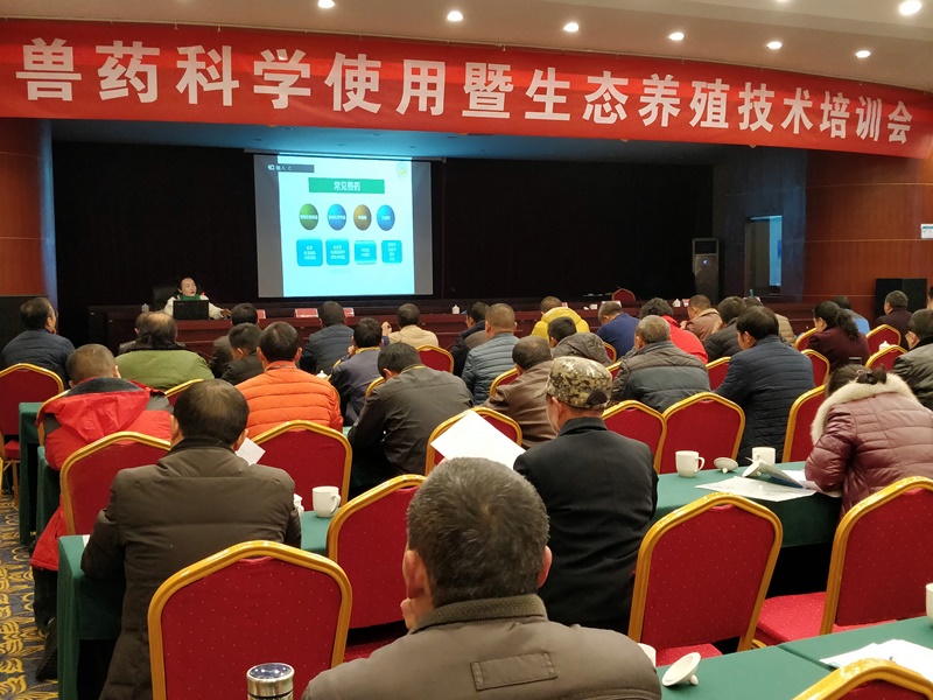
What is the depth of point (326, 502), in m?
1.989
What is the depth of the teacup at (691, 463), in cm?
235.2
